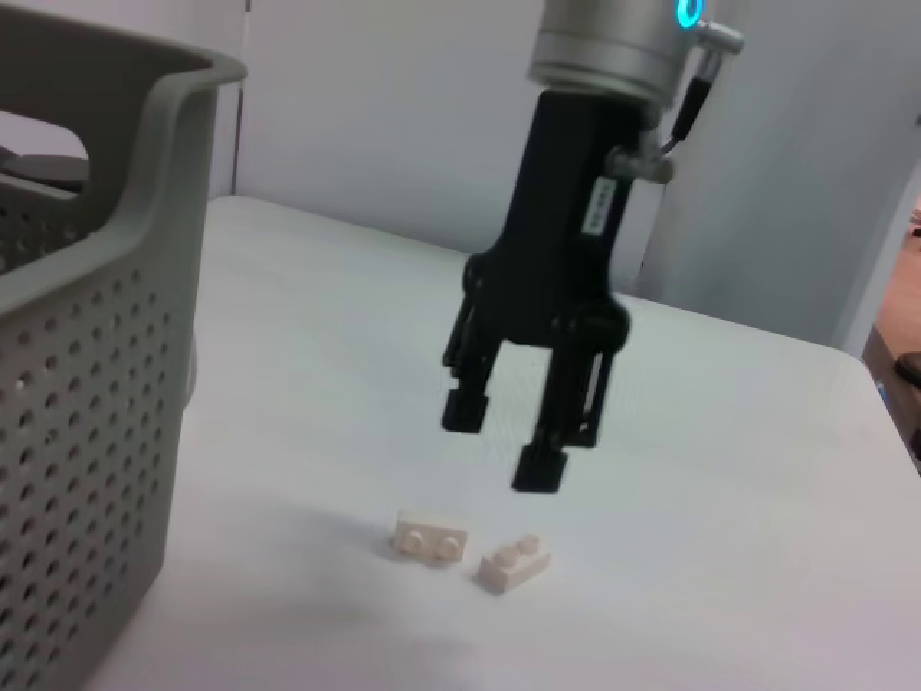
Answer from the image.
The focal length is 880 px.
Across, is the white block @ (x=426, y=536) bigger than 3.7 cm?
No.
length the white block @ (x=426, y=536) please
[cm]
About 3.1 cm.
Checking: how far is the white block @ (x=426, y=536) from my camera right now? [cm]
About 38.3 cm.
